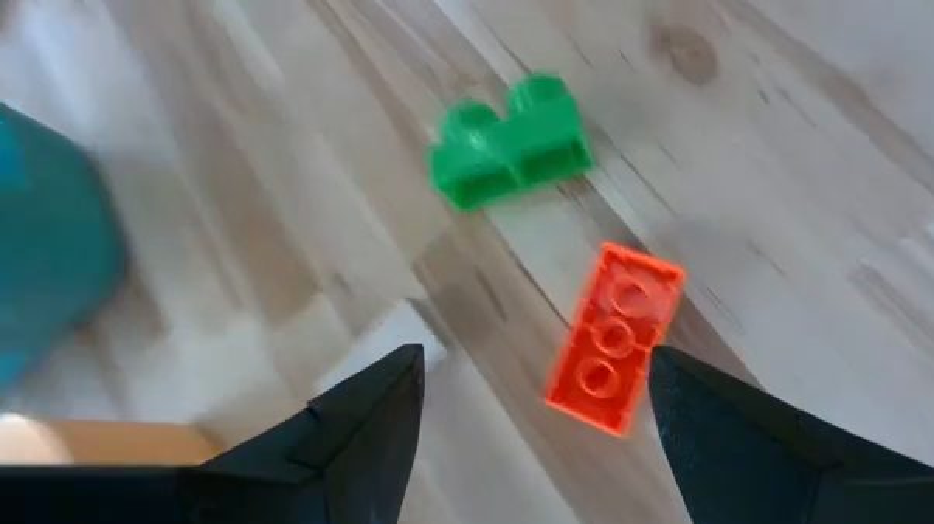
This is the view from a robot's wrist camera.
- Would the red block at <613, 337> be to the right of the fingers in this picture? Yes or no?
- yes
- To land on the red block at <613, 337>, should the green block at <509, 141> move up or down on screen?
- down
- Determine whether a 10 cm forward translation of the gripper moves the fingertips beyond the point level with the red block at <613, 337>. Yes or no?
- yes
